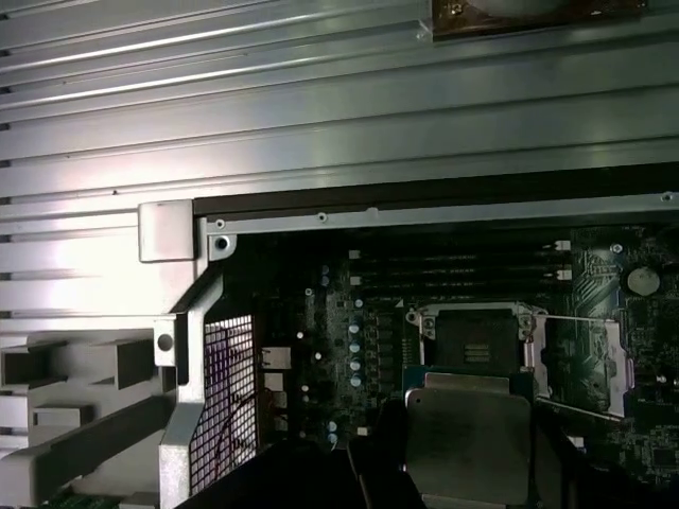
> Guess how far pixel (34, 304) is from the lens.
0.43 m.
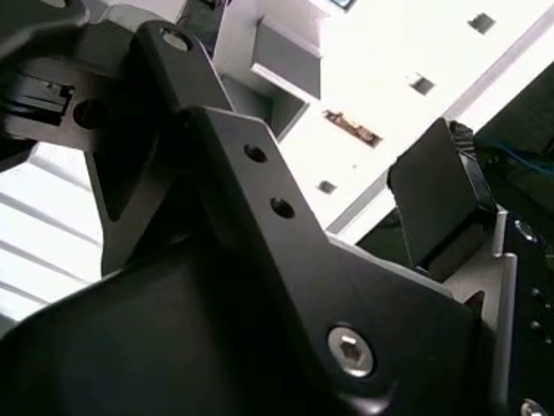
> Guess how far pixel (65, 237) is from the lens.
0.37 m.
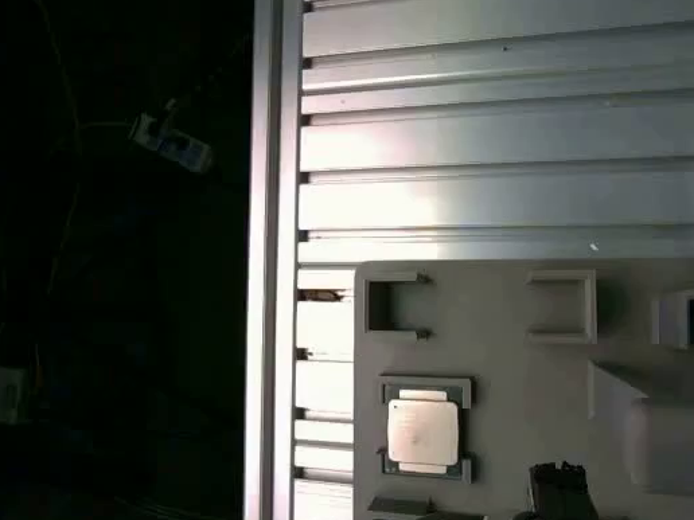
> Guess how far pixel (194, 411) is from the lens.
1.23 m.
